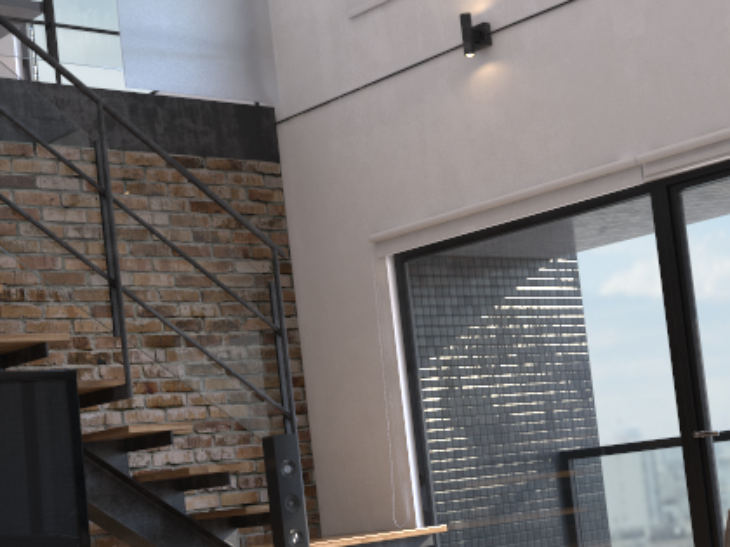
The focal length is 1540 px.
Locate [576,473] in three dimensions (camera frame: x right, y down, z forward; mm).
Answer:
(907, 859, 6570)

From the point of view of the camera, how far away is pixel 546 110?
21.8 feet

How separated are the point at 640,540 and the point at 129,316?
7.48ft

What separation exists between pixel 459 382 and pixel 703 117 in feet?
5.77

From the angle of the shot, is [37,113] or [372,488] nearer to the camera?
[37,113]

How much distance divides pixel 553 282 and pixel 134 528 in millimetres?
2082

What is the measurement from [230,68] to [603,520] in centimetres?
298

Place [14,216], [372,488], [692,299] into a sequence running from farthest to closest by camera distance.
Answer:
[372,488] → [692,299] → [14,216]

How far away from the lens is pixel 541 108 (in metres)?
6.67

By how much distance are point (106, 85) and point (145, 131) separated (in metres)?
1.97

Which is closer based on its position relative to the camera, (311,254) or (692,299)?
(692,299)

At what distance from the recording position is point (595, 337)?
21.4ft

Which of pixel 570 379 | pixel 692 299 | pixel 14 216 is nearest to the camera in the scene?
pixel 14 216

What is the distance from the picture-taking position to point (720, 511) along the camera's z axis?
6040 millimetres

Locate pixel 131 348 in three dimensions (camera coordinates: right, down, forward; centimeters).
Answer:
(-109, 35, 716)

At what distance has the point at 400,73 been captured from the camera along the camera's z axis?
732 centimetres

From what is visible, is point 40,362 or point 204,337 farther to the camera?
point 40,362

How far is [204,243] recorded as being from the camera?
634 centimetres

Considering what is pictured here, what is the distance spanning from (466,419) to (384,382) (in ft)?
1.68

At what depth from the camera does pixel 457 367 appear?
711 centimetres

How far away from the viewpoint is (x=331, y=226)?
302 inches

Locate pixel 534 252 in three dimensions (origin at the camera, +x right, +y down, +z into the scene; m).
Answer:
(0.74, -0.09, 6.77)

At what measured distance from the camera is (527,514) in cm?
677
